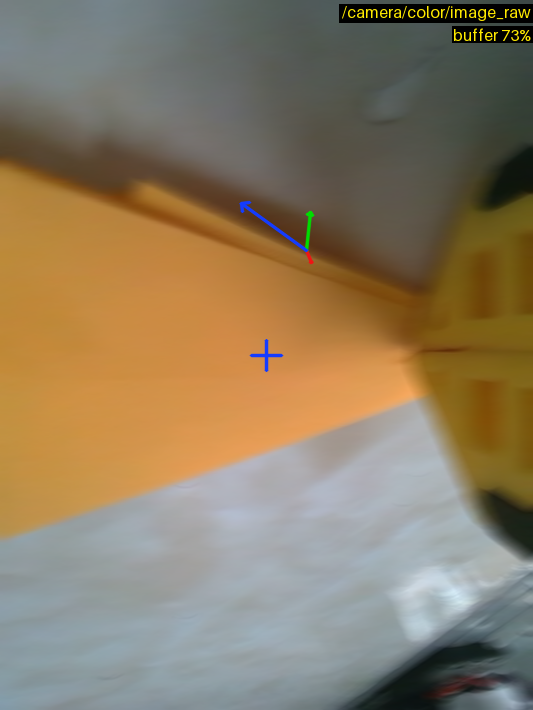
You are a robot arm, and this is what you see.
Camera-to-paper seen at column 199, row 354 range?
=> 8.0cm
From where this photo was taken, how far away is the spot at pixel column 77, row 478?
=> 9.6cm
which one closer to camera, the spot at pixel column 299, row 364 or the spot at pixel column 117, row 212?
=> the spot at pixel column 117, row 212
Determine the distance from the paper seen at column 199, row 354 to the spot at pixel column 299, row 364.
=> 2.0cm
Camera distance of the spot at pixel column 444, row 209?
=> 7.7cm
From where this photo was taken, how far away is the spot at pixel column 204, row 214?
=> 6.6cm
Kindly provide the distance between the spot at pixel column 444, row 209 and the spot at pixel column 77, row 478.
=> 9.3cm
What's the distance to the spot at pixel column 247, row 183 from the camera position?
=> 6.6cm
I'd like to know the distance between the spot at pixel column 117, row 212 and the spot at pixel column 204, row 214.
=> 1.3cm
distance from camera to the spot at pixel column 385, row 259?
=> 8.1cm
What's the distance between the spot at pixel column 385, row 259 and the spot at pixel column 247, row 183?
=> 3.0cm
